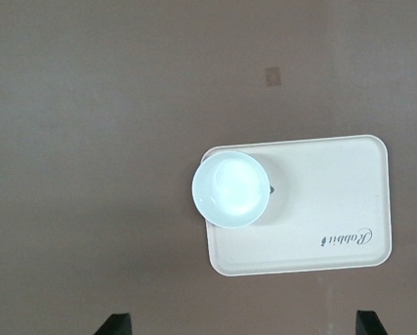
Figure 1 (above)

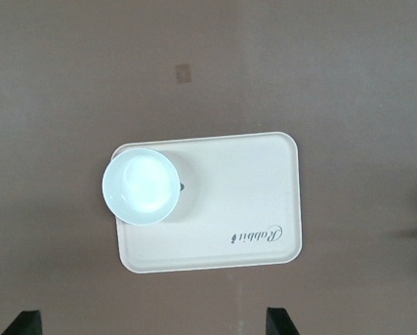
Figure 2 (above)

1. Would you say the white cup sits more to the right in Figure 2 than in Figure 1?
no
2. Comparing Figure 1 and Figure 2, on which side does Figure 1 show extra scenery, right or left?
left
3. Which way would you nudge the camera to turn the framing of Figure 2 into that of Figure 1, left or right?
left
